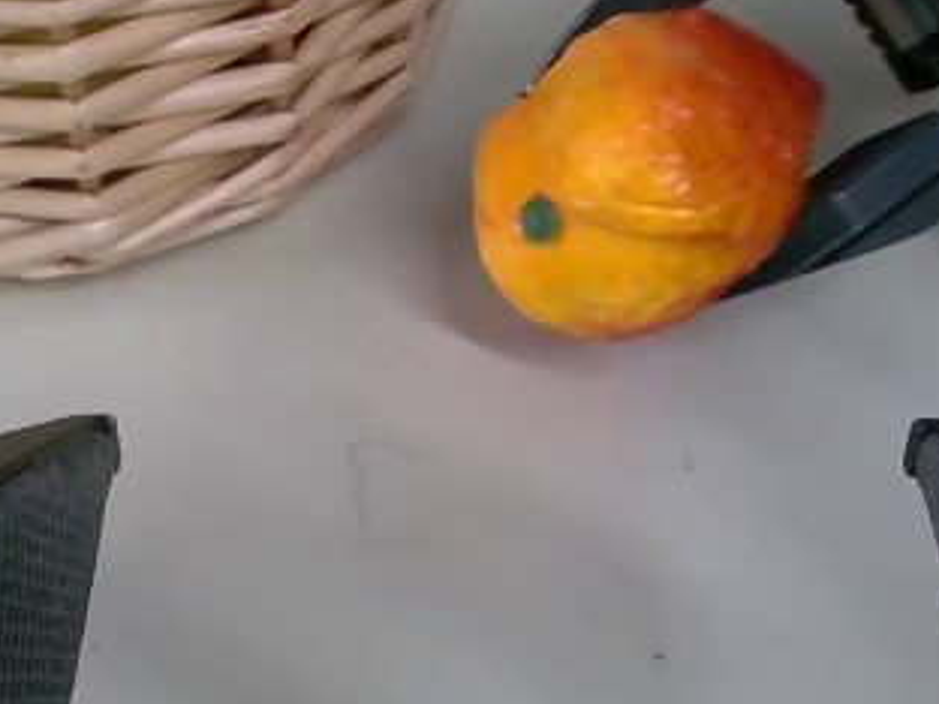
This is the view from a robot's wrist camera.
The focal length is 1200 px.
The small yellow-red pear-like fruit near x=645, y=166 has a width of 5.5 centimeters.
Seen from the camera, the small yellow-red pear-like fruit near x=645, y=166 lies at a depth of 16.5 centimeters.
